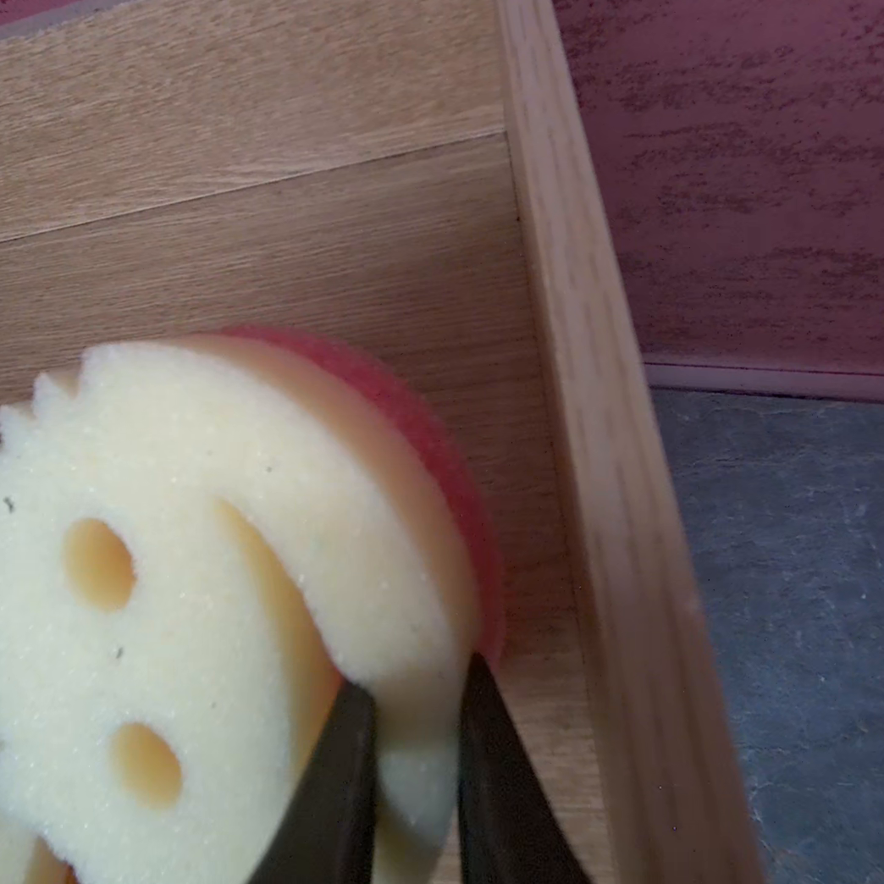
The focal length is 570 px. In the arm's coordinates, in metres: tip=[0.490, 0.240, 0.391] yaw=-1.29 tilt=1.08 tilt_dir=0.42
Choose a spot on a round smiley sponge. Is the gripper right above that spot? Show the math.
Round smiley sponge: at (229, 534)
Where the gripper would land: (542, 757)
Error right in the image ≈ -0.018 m
Error up in the image ≈ 0.017 m
Image right, in the arm's axes = (cos(yaw), sin(yaw)) = (cos(-1.29), sin(-1.29)) = (0.277, -0.961)
Image up, in the arm's axes = (-sin(yaw), cos(yaw)) = (0.961, 0.277)
Move = error right × image right + error up × image up = -0.018 × (0.277, -0.961) + 0.017 × (0.961, 0.277) = (0.011, 0.022) m
Goal = tip + move = (0.490, 0.240) + (0.011, 0.022) = (0.501, 0.262) m
Distance to move = √(0.011² + 0.022²) = 0.025 m
Lined up (within 0.02 m)? 0.025 ≥ 0.02, so no
